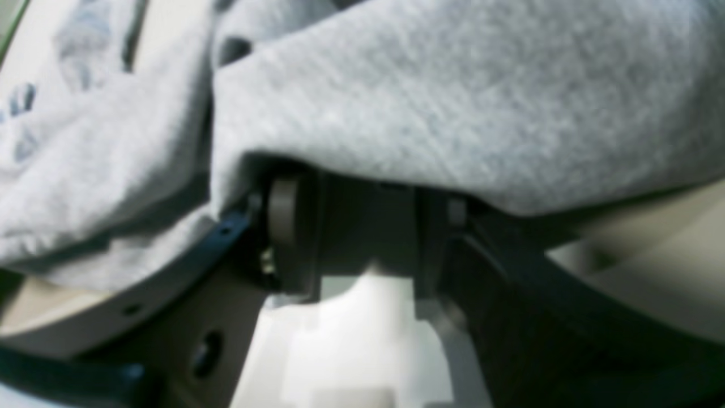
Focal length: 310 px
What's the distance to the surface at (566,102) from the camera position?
7.1 cm.
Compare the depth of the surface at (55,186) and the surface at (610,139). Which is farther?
The surface at (55,186).
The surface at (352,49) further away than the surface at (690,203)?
No.
